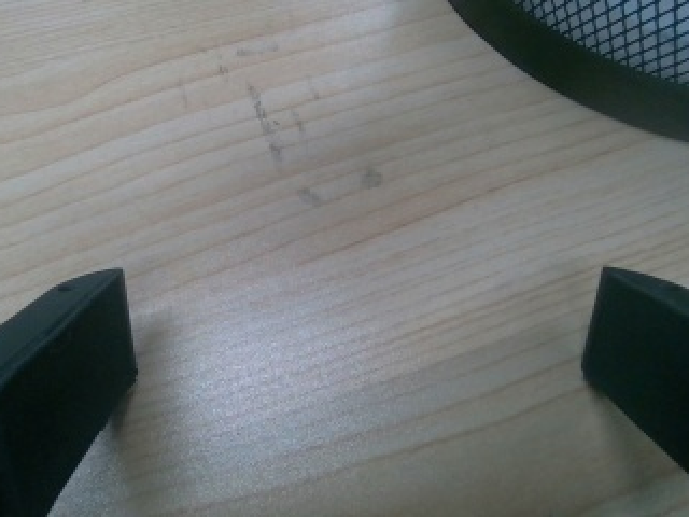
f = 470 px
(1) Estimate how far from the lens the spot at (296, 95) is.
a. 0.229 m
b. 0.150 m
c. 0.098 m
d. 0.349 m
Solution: b. 0.150 m
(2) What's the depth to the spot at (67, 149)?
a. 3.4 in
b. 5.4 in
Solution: b. 5.4 in
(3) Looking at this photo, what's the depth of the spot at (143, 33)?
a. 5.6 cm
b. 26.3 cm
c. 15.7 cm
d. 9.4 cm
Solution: c. 15.7 cm
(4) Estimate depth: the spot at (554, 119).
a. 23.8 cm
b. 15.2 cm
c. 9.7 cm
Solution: b. 15.2 cm
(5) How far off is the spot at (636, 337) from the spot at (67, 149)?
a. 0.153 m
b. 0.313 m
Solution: a. 0.153 m
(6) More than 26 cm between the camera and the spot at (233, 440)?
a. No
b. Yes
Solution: a. No
